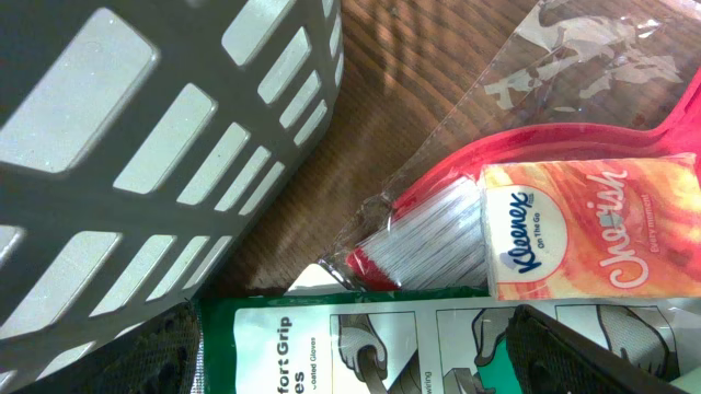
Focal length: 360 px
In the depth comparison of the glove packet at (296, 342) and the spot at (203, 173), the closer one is the spot at (203, 173).
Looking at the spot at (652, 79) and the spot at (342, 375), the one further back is the spot at (652, 79).
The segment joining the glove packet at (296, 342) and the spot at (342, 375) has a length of 3cm.
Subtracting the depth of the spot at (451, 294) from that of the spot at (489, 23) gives 5cm.
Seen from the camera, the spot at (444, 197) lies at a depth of 18cm.
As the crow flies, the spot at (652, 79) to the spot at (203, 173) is 23cm.
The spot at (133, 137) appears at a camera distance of 7cm.
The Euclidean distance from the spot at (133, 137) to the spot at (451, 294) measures 14cm.
